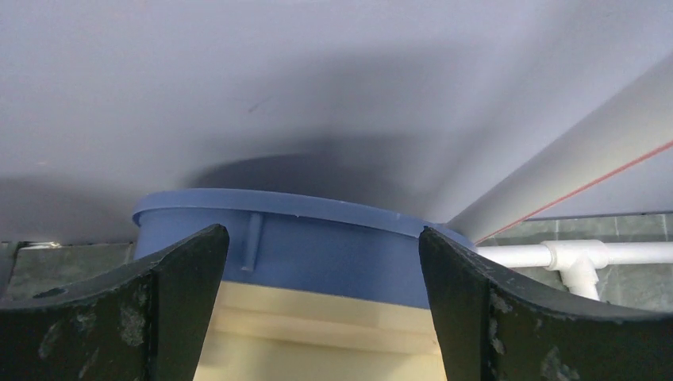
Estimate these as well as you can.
How far is the surface at x=578, y=290 from me, looking through this camera?
A. 37.4 cm B. 52.8 cm
-> A. 37.4 cm
How far does the surface at x=109, y=117 lie from the point of view of this shot?
A. 157.9 cm B. 39.6 cm C. 19.9 cm D. 79.1 cm
-> C. 19.9 cm
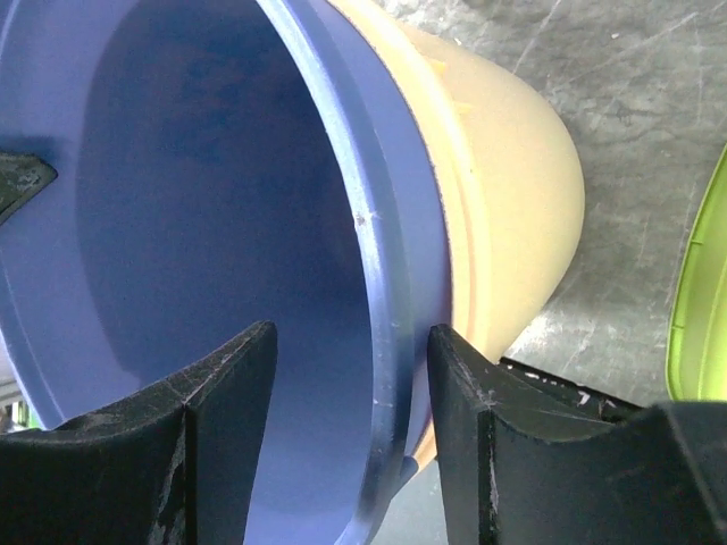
How far is the surface at x=717, y=174 from me, looking through this camera?
A. 65.3 cm B. 44.6 cm C. 30.5 cm D. 20.8 cm
-> C. 30.5 cm
How far does the surface at x=389, y=206 lie from the point of view of this shot?
A. 11.6 cm B. 20.8 cm
-> A. 11.6 cm
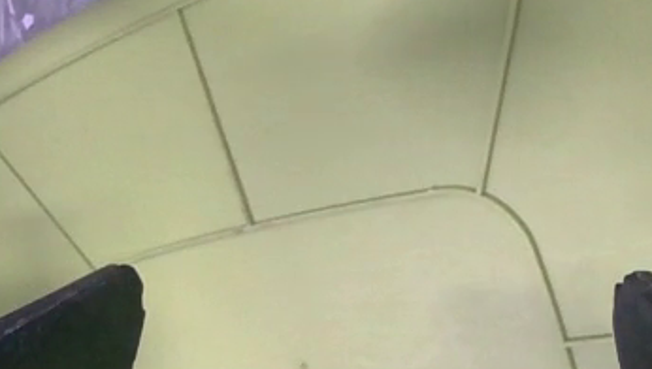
How far is the surface at x=61, y=258 from me, looking through this camera?
A. 95.7 cm B. 52.5 cm C. 28.8 cm
-> C. 28.8 cm
How far does the surface at x=149, y=356 lie from the point of view of this shot?
A. 27.4 cm B. 12.7 cm
-> A. 27.4 cm
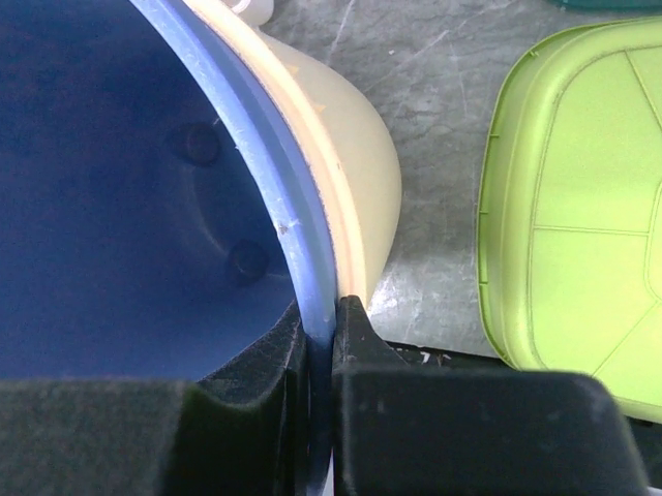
How far is the surface at x=539, y=252 from me, looking through this camera?
A. 179.8 cm B. 27.5 cm C. 96.2 cm D. 51.4 cm
-> B. 27.5 cm
How far does the surface at x=480, y=305 lie from the point of view of this shot?
A. 5.4 cm B. 36.7 cm C. 10.2 cm D. 19.4 cm
-> B. 36.7 cm
